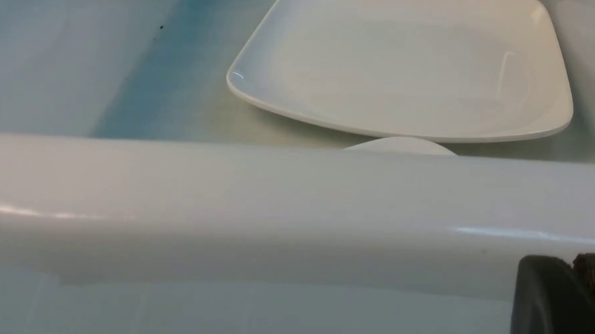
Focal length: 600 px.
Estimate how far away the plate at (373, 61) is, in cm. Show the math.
Actual size ~ 23.5 cm
Edges: (243, 48), (566, 75)
Size in pixels = sqrt((566 - 243)**2 + (75 - 48)**2) = 324 px
Distance from the camera = focal length * actual size / size in pixels = 600 * 23.5 / 324 = 43.5 cm
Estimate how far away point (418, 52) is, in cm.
47.4
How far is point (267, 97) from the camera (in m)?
0.398
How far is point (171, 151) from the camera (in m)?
0.135
